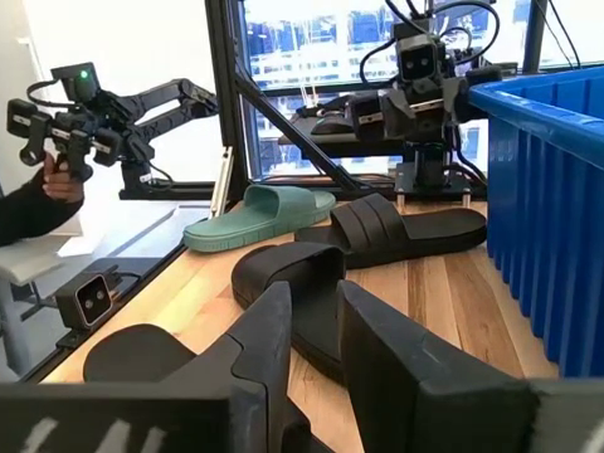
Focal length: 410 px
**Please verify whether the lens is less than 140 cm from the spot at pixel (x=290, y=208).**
Yes.

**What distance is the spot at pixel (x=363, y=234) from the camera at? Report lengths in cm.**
Around 50.9 cm.

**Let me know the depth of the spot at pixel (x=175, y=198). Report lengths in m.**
Around 0.858 m.

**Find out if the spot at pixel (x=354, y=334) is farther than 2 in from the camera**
Yes.

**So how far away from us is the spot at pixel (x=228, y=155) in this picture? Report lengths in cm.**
Around 75.1 cm.

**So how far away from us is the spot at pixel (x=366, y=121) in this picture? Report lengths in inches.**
Around 22.0 in.

